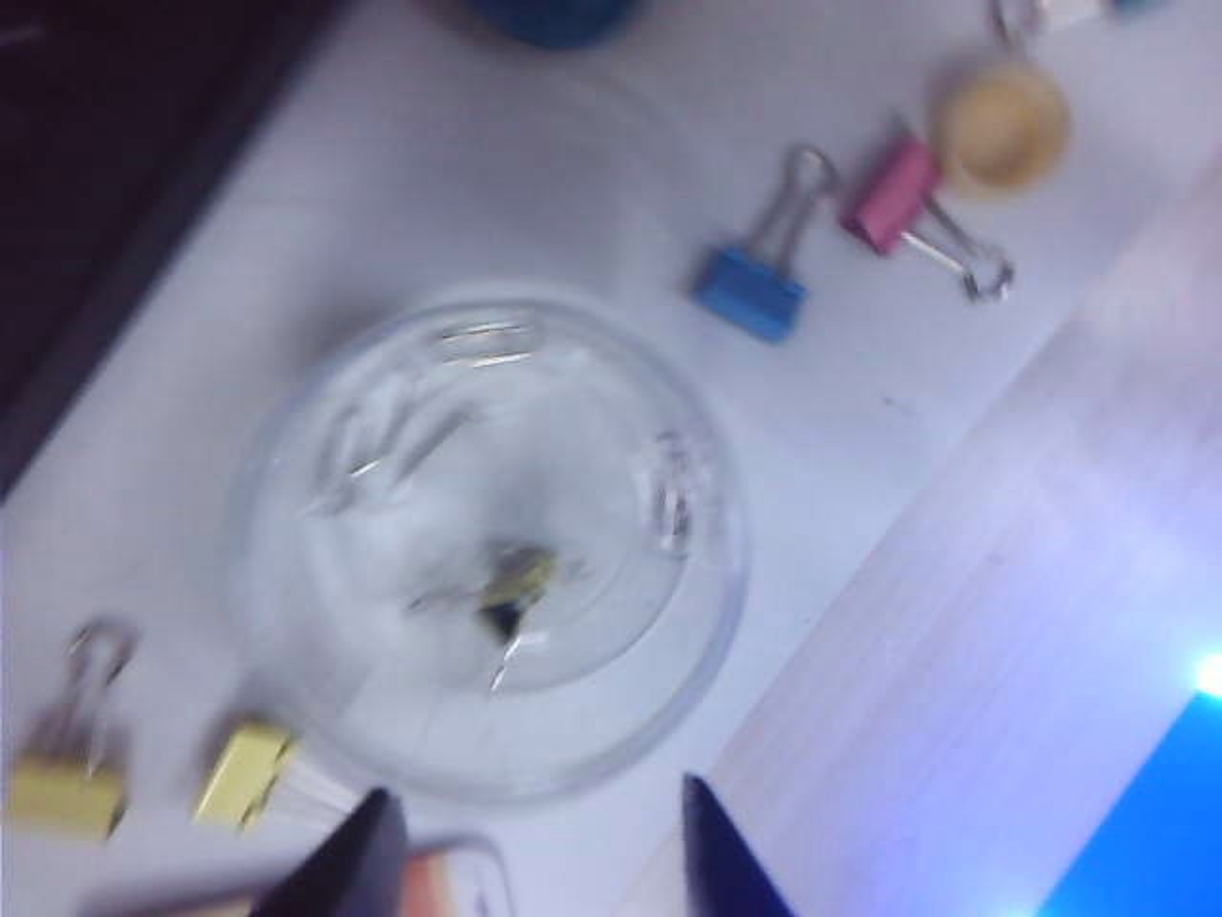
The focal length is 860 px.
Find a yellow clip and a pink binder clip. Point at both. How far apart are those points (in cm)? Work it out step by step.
Yellow clip: at (260, 749), depth ≈ 22.0 cm
Pink binder clip: at (902, 190), depth ≈ 22.4 cm
Gap across the image ≈ 21.7 cm
Depth gap = 22.4 − 22.0 = 0.4 cm
Straight-line distance = √(gap across the image² + depth gap²) = √(21.7² + 0.4²) = 21.7 cm
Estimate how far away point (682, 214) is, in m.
0.227
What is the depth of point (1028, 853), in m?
0.314
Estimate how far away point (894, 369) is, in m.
0.236
